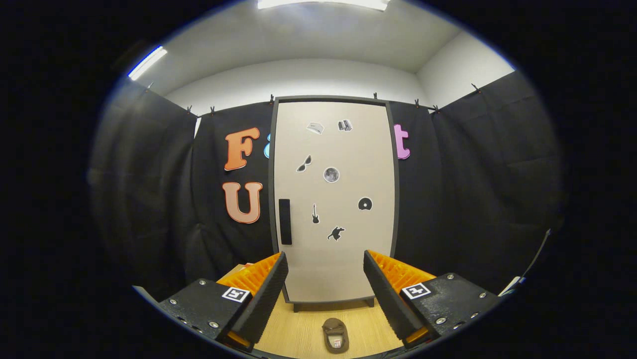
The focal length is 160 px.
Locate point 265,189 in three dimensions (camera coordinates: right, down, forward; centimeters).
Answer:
(-34.7, 2.5, 93.7)

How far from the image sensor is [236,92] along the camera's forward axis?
1.109 m

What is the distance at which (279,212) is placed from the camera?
1.334ft

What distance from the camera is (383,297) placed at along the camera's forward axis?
0.084 metres

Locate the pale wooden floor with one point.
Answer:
[303,329]

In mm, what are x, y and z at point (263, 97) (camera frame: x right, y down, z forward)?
(-506, -852, 1113)

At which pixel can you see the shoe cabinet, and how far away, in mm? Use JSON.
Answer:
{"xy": [334, 199], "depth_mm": 425}

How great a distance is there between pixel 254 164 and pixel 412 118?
3.843 feet

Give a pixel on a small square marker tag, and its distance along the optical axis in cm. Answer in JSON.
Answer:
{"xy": [236, 294], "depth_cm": 6.3}

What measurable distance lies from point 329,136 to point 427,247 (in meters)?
1.085

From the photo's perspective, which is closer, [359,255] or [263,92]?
[359,255]

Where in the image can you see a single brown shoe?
[335, 335]

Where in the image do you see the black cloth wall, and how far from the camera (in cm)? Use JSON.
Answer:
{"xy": [463, 199], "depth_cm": 74.4}

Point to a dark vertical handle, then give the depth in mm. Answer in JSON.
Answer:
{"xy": [284, 221], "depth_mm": 405}

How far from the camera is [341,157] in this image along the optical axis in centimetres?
42.9

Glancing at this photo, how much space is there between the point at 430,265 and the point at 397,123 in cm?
120.7

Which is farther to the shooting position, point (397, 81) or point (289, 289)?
point (397, 81)

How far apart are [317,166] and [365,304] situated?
2.223ft

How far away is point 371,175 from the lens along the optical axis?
0.430m

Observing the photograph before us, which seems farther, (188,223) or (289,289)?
(188,223)

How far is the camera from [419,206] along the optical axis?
3.153ft

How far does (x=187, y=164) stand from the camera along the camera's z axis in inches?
35.95

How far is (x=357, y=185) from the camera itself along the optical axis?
428 millimetres
